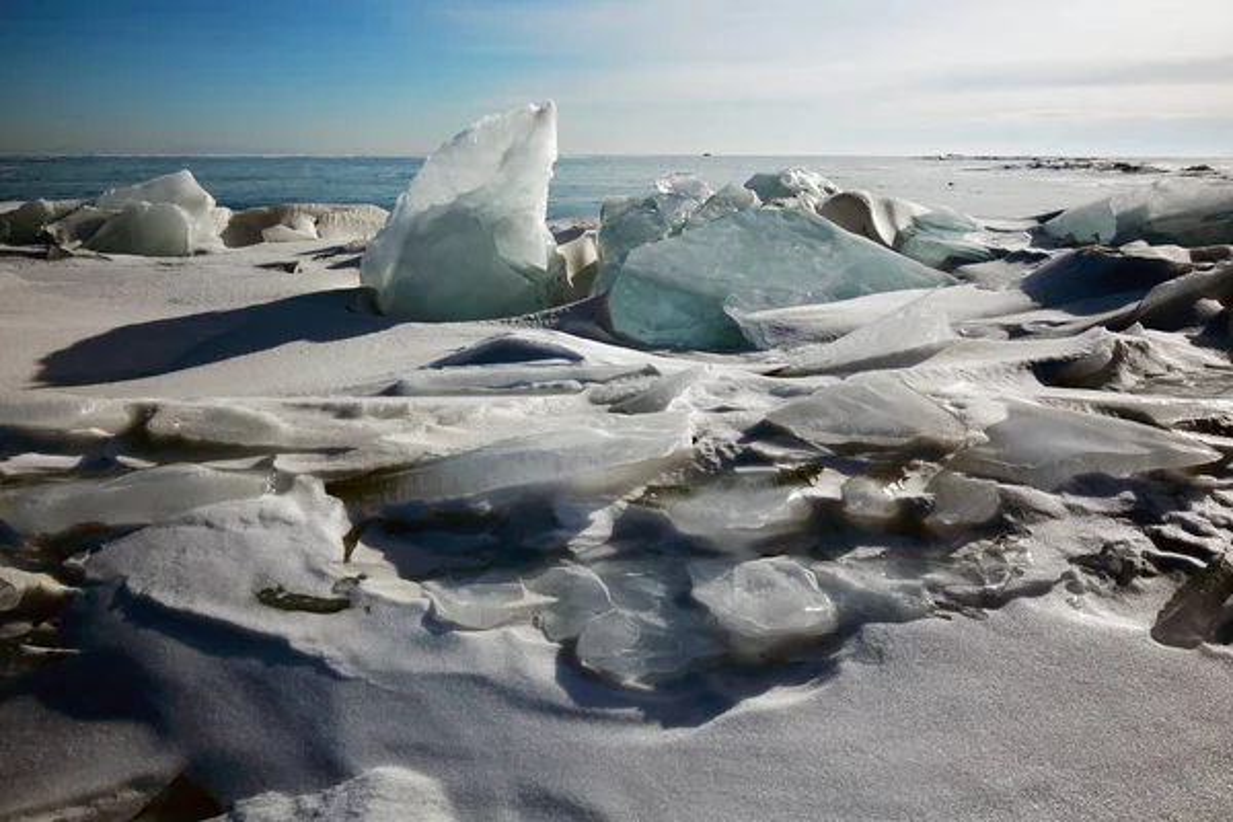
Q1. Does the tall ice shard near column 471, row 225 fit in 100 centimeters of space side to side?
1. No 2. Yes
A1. 2.

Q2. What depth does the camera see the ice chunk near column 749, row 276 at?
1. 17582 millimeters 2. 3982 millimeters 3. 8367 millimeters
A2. 2.

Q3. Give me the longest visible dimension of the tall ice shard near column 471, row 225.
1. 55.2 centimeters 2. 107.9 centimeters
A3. 2.

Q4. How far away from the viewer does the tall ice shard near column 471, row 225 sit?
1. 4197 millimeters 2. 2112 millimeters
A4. 1.

